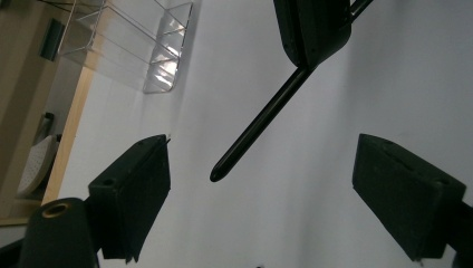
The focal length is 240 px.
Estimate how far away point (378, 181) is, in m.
0.08
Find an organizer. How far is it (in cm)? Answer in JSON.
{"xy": [124, 37], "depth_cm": 23.2}
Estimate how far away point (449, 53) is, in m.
0.16
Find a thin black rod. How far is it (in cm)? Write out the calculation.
Location: (229, 160)
Edges: (212, 180), (307, 67)
Size in pixels = √((307 − 212)² + (180 − 67)²) = 148 px
Physical size ≈ 7.4 cm
Depth = focal length × physical size ÷ size in pixels = 240 × 7.4 ÷ 148 = 12.0 cm
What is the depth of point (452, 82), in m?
0.15
